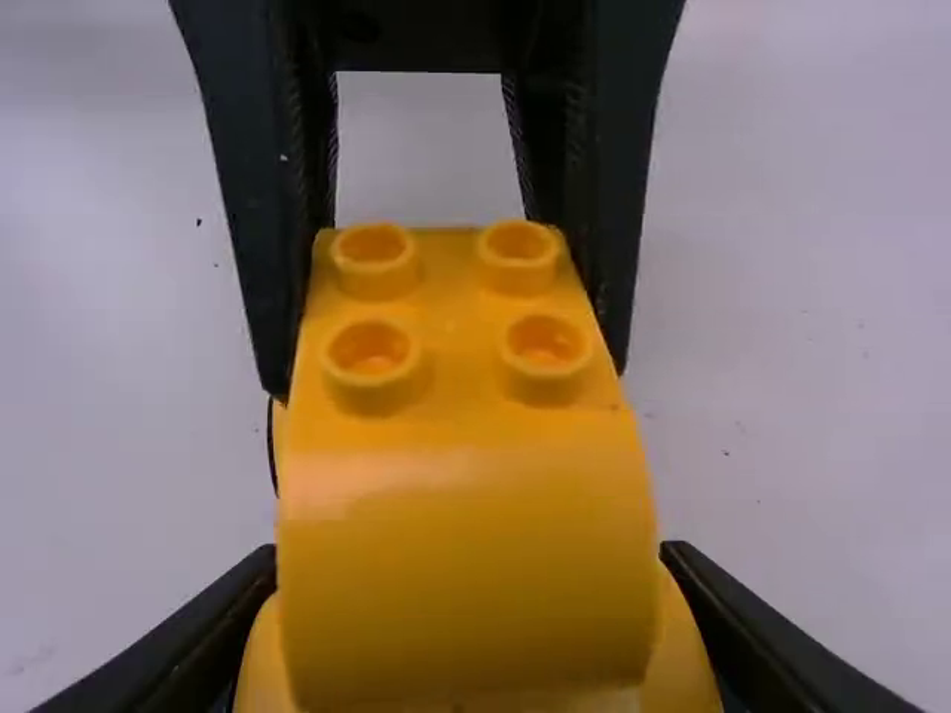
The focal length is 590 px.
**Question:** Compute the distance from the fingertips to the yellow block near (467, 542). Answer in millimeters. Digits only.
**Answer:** 48

